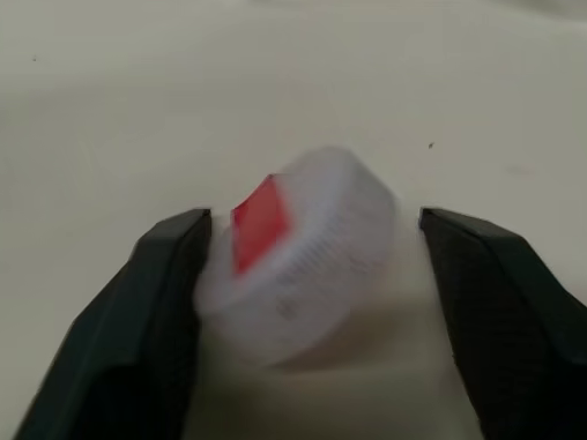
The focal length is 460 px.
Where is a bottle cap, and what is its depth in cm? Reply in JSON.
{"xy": [295, 250], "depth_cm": 7.1}
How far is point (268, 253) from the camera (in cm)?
7.3
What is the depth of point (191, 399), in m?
0.08
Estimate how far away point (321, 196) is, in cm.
7.5
